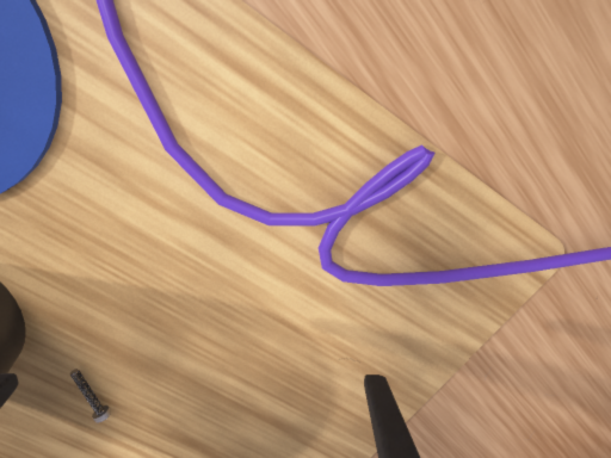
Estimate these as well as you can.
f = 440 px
distance camera the bolt at (91, 397)
In cm, please. Reply in plain English.

The bolt at (91, 397) lies at roughly 19.3 cm from the camera.

distance camera the spot at pixel (76, 25)
In cm, please. Reply in plain English.

The spot at pixel (76, 25) lies at roughly 14.3 cm from the camera.

distance camera the spot at pixel (584, 234)
In cm, please. Reply in plain English.

The spot at pixel (584, 234) lies at roughly 17.6 cm from the camera.

distance camera the spot at pixel (548, 406)
In cm, please. Reply in plain English.

The spot at pixel (548, 406) lies at roughly 20.9 cm from the camera.

distance camera the spot at pixel (161, 284)
In cm, please. Reply in plain English.

The spot at pixel (161, 284) lies at roughly 17.9 cm from the camera.

distance camera the spot at pixel (205, 67)
In cm, please. Reply in plain English.

The spot at pixel (205, 67) lies at roughly 14.9 cm from the camera.

Estimate the distance that separates the bolt at (91, 397) and the spot at pixel (98, 288). In cm, please. Reply in plain English.

distance from the bolt at (91, 397) to the spot at pixel (98, 288) is roughly 5.3 cm

